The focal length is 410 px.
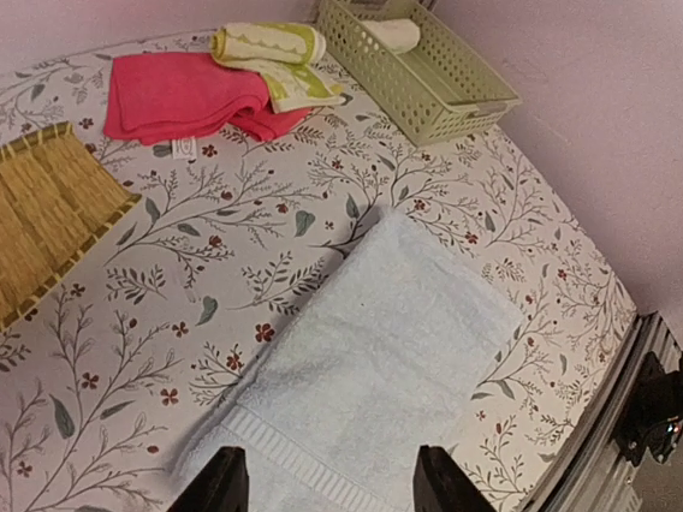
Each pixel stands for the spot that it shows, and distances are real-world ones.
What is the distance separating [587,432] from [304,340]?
0.36 meters

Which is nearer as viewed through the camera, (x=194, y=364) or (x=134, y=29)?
(x=194, y=364)

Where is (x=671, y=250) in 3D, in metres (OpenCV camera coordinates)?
(0.557, -0.010, 0.538)

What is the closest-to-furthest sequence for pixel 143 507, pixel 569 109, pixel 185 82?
1. pixel 143 507
2. pixel 185 82
3. pixel 569 109

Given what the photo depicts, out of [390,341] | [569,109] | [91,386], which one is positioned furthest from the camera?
[569,109]

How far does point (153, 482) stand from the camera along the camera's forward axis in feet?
0.77

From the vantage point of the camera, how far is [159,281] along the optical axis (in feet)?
1.03

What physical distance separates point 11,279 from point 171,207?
0.16m

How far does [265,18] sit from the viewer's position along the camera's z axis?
1.813 ft

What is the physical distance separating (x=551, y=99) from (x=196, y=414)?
703mm

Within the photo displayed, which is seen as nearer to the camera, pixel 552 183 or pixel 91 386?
pixel 91 386

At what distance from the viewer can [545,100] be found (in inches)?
24.74

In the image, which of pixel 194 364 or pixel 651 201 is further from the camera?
pixel 651 201

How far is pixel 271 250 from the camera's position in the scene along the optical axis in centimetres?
36.7

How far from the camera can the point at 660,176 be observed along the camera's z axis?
515 millimetres

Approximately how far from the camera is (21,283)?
252mm

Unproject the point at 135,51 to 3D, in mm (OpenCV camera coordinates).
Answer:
(-265, -266, 438)

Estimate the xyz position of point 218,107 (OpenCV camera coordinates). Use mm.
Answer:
(-127, -154, 392)

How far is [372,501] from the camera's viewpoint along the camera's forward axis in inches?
10.61

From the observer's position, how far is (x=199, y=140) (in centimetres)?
40.2

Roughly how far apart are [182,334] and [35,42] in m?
0.40

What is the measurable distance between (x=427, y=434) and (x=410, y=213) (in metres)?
0.24

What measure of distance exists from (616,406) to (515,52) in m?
0.60
